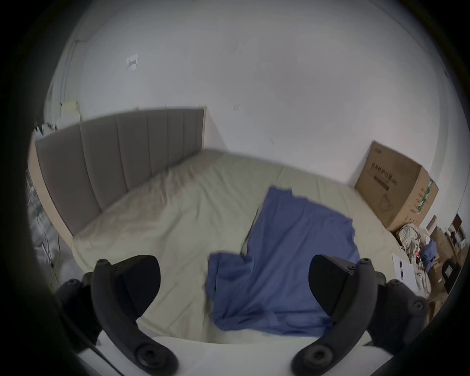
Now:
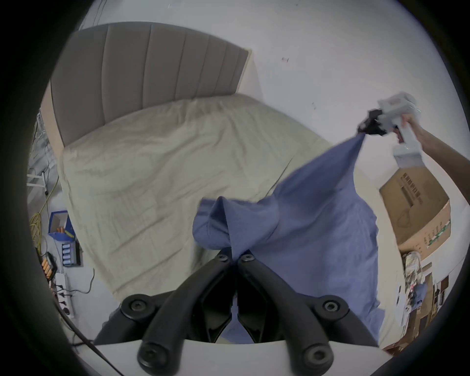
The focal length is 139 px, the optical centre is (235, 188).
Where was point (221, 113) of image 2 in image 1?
[193, 181]
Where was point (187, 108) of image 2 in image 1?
[165, 185]
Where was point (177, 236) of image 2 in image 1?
[190, 291]
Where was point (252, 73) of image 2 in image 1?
[211, 127]
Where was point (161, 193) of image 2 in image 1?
[171, 267]
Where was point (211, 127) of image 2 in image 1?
[189, 201]
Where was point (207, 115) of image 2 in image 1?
[183, 188]
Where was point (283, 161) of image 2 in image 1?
[250, 212]
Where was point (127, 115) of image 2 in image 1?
[118, 200]
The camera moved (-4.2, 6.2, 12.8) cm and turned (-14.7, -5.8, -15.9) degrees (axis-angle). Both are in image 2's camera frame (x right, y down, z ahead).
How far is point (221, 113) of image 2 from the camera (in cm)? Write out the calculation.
Same point in image 1: (193, 181)
Lens distortion: too large to triangulate
Depth by eye ≈ 51.4 cm
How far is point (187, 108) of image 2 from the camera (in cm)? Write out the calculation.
Same point in image 1: (165, 185)
Lens distortion: too large to triangulate
Depth by eye ≈ 46.8 cm
